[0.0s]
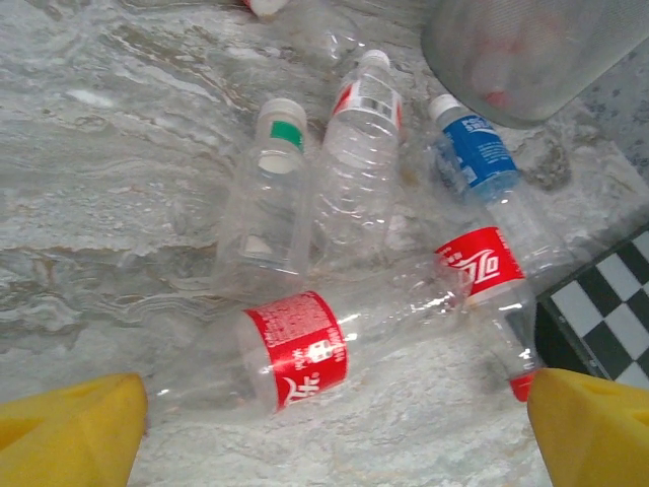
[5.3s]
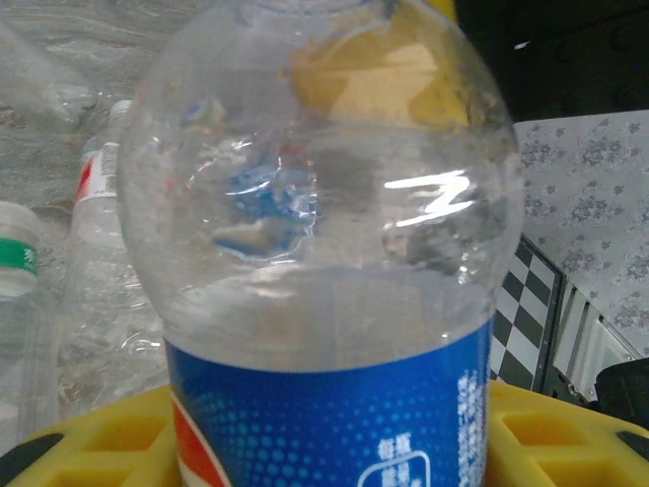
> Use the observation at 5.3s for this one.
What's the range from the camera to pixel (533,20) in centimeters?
Roughly 12.0 centimeters
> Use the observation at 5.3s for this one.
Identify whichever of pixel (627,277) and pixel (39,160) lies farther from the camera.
Pixel (627,277)
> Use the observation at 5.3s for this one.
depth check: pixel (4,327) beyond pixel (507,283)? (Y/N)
N
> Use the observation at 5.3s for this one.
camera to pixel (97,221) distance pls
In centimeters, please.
Roughly 25.2 centimeters
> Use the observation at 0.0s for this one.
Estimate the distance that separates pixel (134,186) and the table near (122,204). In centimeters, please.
Roughly 1.8 centimeters
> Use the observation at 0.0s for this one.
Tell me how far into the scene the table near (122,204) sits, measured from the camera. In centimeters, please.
Roughly 28.3 centimeters
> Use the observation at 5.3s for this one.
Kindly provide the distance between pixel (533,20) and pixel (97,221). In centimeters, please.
Roughly 25.5 centimeters
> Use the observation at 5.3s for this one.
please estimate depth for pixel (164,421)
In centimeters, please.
Roughly 6.8 centimeters
